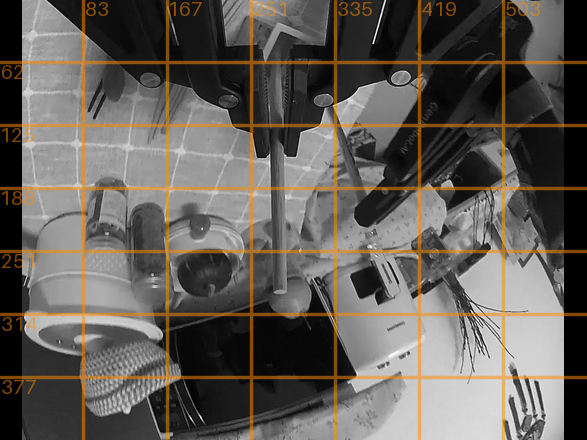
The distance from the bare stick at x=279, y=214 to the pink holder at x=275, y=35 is fourteen centimetres.
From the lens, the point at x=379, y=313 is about fifty-seven centimetres away.
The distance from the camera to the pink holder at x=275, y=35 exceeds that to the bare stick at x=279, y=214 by four centimetres.
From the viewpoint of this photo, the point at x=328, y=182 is seventy-one centimetres away.
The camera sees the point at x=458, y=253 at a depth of ninety-five centimetres.
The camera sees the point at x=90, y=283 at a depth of twenty-three centimetres.
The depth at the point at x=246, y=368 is forty-four centimetres.
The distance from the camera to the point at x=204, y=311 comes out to fifty-three centimetres.
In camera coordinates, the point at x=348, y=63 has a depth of six centimetres.
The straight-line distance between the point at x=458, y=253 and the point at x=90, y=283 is one hundred twenty-three centimetres.
